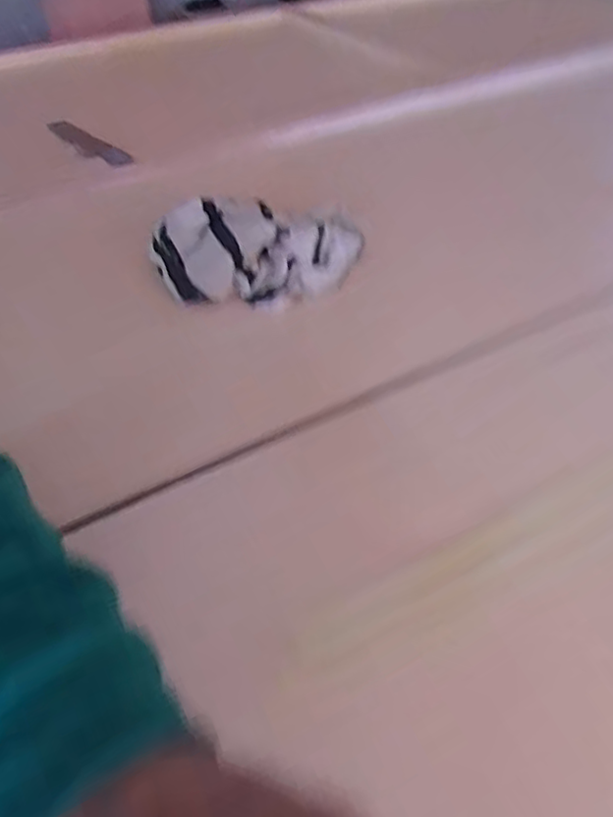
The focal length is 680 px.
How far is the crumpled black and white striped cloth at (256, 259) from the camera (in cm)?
60.5
